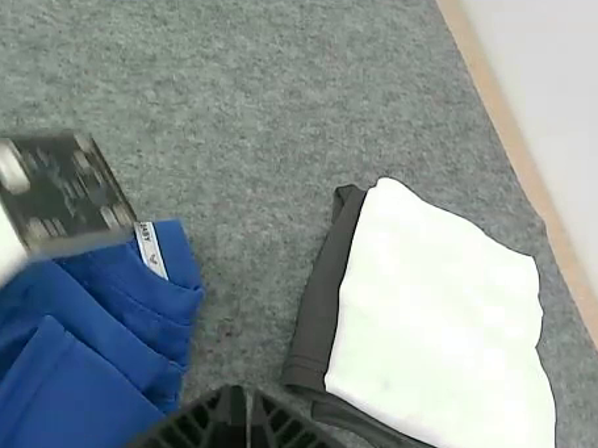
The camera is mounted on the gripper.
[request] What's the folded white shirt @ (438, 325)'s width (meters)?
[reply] 0.137 meters wide.
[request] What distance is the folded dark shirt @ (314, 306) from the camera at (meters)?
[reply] Estimated at 0.374 meters.
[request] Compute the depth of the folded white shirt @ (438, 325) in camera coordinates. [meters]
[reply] Approximately 0.377 meters.
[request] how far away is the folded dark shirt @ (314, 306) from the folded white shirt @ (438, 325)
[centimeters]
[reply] Close to 8.0 centimeters.
